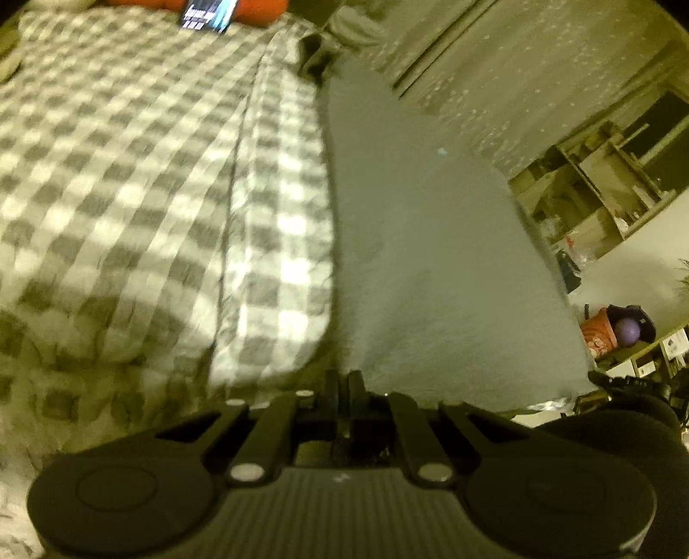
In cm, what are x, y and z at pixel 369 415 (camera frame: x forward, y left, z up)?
(9.8, -0.9, -3.6)

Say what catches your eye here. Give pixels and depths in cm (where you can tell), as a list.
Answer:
- grey garment (422, 257)
- grey-and-white checked cover (128, 171): 13.2 cm

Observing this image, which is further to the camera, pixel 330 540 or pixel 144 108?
pixel 144 108

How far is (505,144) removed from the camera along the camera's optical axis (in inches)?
73.62

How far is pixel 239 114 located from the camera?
0.21 m

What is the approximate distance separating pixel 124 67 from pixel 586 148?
9.610ft

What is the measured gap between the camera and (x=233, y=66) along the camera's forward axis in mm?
248

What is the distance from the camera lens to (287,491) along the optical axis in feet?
0.18

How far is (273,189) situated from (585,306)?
2189 millimetres

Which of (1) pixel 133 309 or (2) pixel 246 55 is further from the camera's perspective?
(2) pixel 246 55

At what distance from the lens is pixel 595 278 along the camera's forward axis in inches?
63.83

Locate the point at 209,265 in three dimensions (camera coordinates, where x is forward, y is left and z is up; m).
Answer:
(0.137, 0.059, 0.016)

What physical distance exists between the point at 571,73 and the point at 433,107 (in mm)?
1069

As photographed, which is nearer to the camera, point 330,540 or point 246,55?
point 330,540

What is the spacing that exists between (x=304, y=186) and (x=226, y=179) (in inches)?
2.00

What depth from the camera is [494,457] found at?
0.06 metres

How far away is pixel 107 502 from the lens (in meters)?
0.04

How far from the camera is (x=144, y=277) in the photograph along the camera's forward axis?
4.41 inches
